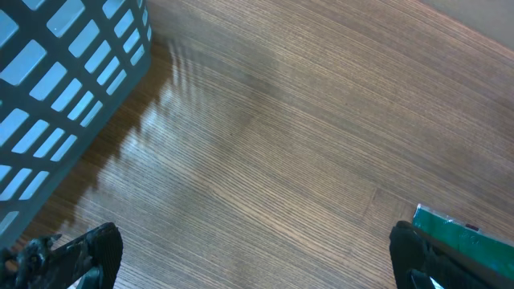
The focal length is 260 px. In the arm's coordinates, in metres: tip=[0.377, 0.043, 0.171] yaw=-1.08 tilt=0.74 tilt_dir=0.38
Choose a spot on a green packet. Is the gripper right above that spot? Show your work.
Green packet: at (490, 250)
Spot straight below the gripper: (237, 226)
Offset right in the picture ≈ 0.282 m
Offset up in the picture ≈ -0.024 m
Picture right, in the arm's axes = (cos(yaw), sin(yaw)) = (cos(-1.08), sin(-1.08)) = (0.471, -0.882)
Picture up, in the arm's axes = (-sin(yaw), cos(yaw)) = (0.882, 0.471)
Move = offset right · picture right + offset up · picture up = 0.282 · (0.471, -0.882) + (-0.024) · (0.882, 0.471) = (0.112, -0.260) m
Goal = tip + move = (0.377, 0.043) + (0.112, -0.260) = (0.489, -0.217) m
Distance to move = √(0.112² + (-0.260)²) = 0.283 m
Lined up (within 0.02 m)? 0.283 ≥ 0.02, so no
